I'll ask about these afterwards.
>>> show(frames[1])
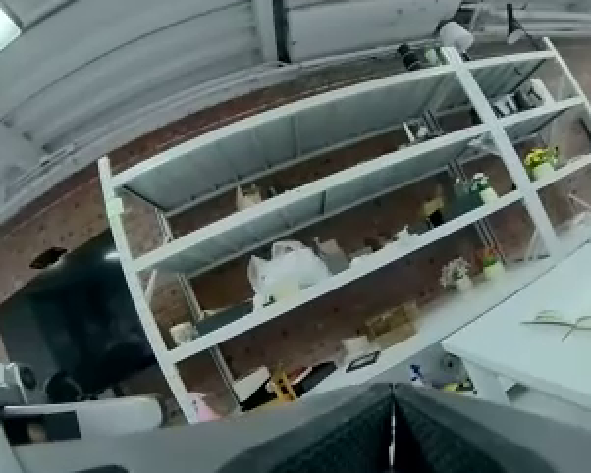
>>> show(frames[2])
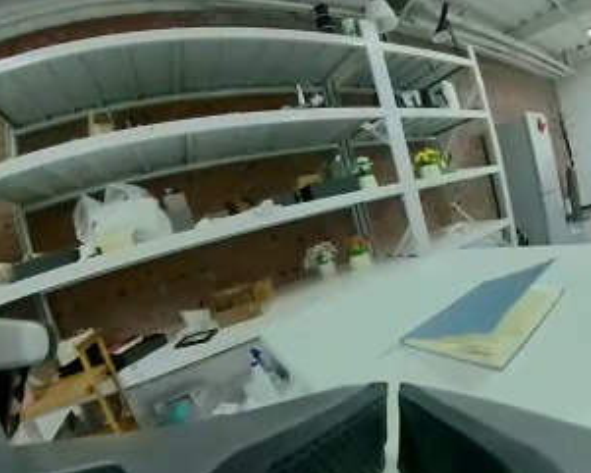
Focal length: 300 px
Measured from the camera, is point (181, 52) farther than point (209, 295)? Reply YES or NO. NO
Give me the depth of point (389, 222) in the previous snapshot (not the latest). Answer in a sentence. The estimated depth of point (389, 222) in the previous snapshot (not the latest) from the camera is 1.94 meters.
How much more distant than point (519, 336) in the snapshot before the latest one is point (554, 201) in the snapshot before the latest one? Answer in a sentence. The range offset of point (554, 201) in the snapshot before the latest one beyond point (519, 336) in the snapshot before the latest one is 1.47 meters.
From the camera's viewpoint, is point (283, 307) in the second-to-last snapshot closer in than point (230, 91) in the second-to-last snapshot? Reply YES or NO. YES
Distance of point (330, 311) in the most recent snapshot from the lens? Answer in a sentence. The camera is separated from point (330, 311) in the most recent snapshot by 0.60 meters.
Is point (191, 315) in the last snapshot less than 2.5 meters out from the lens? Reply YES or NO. YES
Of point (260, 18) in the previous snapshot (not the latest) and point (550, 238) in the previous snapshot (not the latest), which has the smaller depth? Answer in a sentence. Out of point (260, 18) in the previous snapshot (not the latest) and point (550, 238) in the previous snapshot (not the latest), closest to the camera is point (550, 238) in the previous snapshot (not the latest).
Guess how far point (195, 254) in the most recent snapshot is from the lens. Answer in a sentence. Point (195, 254) in the most recent snapshot is at a depth of 1.78 meters.
